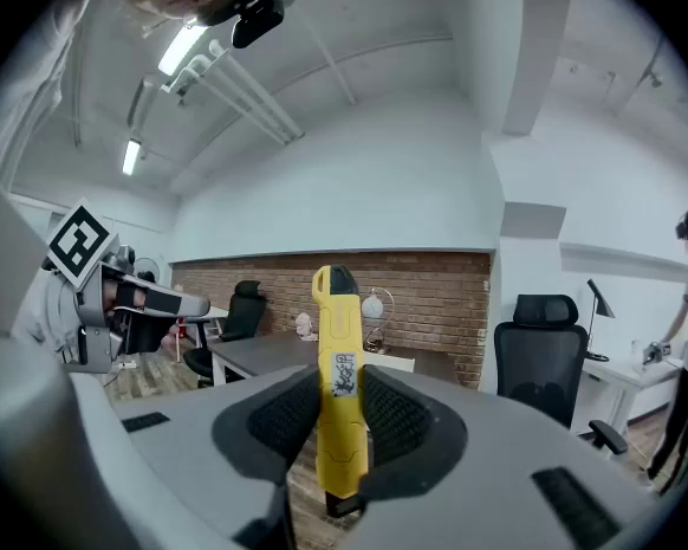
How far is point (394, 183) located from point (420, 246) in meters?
0.511

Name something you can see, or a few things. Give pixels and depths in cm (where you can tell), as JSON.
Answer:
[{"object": "box", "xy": [393, 362]}, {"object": "yellow utility knife", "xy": [338, 381], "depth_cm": 9.7}]

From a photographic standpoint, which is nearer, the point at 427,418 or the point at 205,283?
the point at 427,418

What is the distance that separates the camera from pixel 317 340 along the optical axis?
1178mm

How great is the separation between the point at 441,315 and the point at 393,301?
1.117 feet

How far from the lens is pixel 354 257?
54.66 inches

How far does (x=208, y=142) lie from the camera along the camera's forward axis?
6.488 feet

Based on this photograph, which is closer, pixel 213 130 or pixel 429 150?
pixel 429 150

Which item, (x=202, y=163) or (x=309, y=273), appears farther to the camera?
(x=202, y=163)

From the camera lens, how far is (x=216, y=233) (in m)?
2.135

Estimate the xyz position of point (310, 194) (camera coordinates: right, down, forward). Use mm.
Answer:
(-300, -717, 1499)

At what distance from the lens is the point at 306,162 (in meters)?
1.592

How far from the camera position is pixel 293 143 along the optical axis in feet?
5.701

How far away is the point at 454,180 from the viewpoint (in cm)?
101.0

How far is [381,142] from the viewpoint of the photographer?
1.278 m

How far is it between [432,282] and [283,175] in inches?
69.25

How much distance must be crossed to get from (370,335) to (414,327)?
315 mm

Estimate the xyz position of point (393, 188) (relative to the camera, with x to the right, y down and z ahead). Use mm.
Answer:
(351, -621, 1187)
